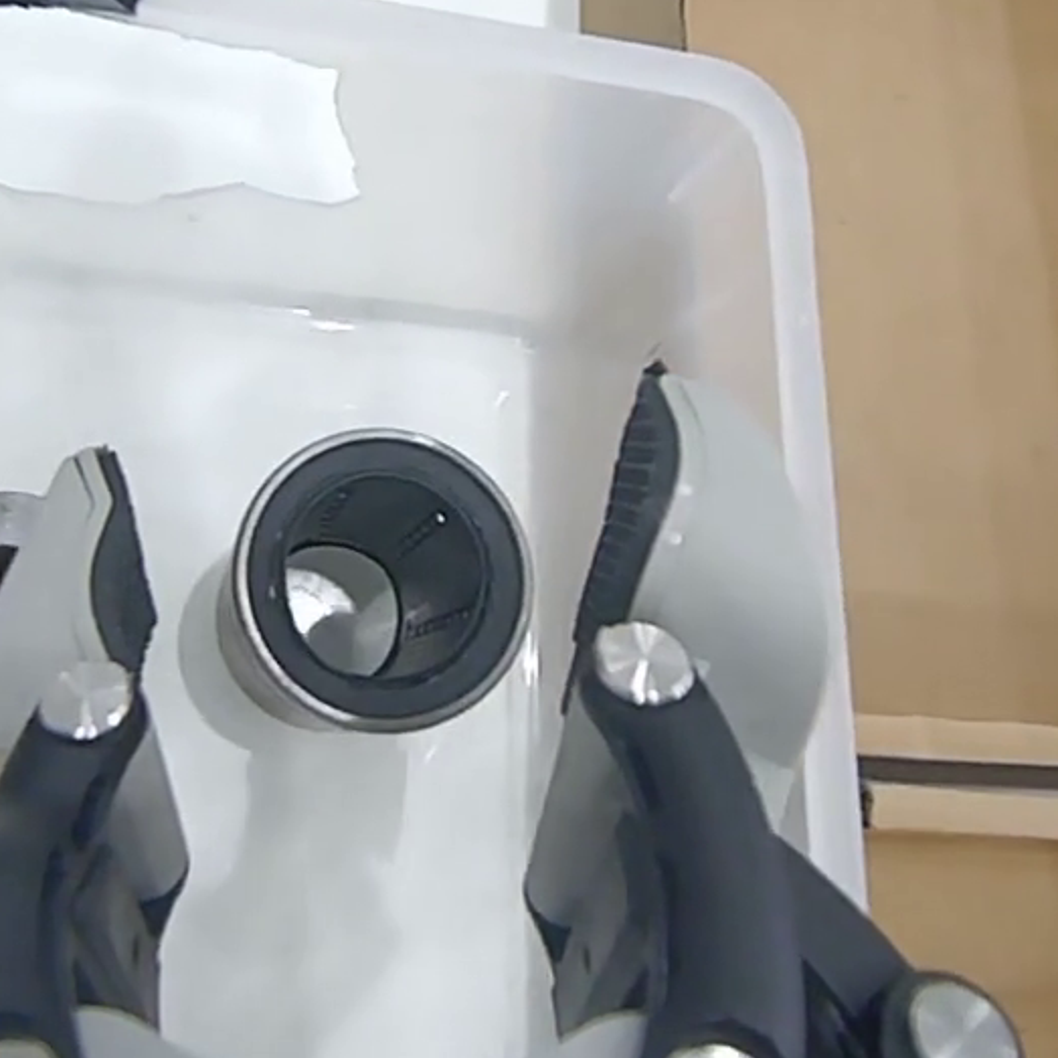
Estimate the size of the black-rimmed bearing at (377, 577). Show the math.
Physical span ≈ 5.0 cm
Opposite edges: (362, 728), (392, 432)
Apparent span = sqrt((392 - 362)^2 + (728 - 432)^2) = 298 px
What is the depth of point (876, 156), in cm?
30.0
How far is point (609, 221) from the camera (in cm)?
21.0
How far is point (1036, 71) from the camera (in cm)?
32.6
